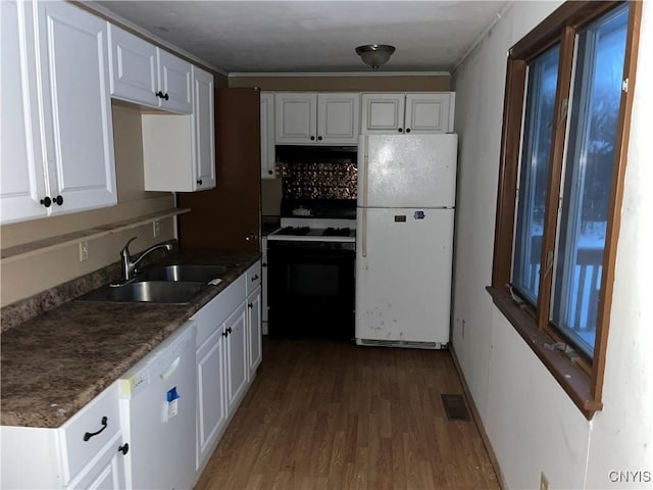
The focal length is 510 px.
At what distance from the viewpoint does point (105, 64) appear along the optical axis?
2.06 m

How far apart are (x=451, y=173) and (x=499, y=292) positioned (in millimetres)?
1486

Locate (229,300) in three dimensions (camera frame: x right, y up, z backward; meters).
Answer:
(-0.53, -0.30, -2.81)

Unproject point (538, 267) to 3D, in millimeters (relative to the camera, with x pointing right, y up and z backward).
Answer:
(932, -101, -2258)

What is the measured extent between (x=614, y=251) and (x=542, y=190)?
969 millimetres

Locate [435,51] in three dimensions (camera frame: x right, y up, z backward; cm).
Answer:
(75, 134, -356)

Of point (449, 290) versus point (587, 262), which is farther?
point (449, 290)

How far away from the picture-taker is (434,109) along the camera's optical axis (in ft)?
13.6

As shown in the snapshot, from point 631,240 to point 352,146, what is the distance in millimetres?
3192

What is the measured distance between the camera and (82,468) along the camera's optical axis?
140 cm

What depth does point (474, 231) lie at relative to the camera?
127 inches

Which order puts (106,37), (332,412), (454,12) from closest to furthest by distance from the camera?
(106,37), (454,12), (332,412)

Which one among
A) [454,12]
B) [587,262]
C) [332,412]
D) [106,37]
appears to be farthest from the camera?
[332,412]

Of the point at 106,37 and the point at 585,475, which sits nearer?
the point at 585,475

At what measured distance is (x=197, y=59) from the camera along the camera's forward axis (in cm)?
389

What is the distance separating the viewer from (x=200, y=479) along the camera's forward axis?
244 centimetres

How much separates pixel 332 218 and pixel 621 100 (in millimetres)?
3391

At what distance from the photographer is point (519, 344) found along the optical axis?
2156 mm

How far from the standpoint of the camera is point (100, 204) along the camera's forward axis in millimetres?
2066

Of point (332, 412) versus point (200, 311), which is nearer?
point (200, 311)

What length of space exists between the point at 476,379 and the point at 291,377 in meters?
1.27

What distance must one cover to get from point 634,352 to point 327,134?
337cm

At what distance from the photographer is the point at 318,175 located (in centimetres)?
461
